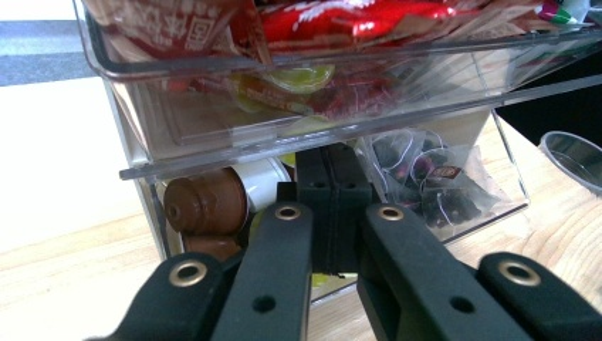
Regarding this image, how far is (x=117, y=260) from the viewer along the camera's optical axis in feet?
0.755

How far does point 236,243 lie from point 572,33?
7.63 inches

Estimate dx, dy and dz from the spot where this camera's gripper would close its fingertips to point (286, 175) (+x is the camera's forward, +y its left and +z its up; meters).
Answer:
(0.084, 0.019, -0.001)

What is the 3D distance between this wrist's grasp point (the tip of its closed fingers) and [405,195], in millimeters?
156

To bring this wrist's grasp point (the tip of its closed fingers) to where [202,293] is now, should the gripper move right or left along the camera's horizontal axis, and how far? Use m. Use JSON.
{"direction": "left", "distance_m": 0.028}

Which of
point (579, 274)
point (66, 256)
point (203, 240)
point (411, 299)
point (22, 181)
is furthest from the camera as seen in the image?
point (579, 274)

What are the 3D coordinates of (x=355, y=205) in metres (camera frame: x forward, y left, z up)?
(0.088, -0.016, -0.010)

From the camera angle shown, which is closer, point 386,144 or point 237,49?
point 237,49

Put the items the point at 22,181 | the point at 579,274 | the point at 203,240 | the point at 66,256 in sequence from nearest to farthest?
the point at 203,240, the point at 66,256, the point at 22,181, the point at 579,274

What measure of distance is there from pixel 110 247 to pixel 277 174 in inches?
5.87

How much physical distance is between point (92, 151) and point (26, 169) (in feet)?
0.166

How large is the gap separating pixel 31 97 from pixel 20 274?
0.196 m

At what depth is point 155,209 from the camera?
157 mm

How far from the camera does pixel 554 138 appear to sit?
0.277 m

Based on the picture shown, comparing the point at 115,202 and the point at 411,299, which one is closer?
the point at 411,299

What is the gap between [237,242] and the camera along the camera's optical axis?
180mm

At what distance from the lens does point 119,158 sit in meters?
0.287

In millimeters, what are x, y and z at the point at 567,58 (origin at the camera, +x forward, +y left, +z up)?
(176, -153, 64)

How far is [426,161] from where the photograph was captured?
0.258 metres

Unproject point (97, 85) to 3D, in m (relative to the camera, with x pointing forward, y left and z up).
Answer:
(0.341, 0.227, 0.094)

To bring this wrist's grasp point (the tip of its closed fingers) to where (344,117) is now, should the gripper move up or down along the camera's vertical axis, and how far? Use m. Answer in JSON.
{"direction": "up", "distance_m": 0.029}

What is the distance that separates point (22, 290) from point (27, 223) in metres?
0.053

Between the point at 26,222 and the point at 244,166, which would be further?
the point at 26,222

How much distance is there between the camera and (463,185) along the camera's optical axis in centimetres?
23.0

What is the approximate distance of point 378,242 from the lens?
2.73 inches

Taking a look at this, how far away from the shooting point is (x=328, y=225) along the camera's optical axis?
0.292 ft

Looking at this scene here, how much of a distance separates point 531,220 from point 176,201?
36.2 cm
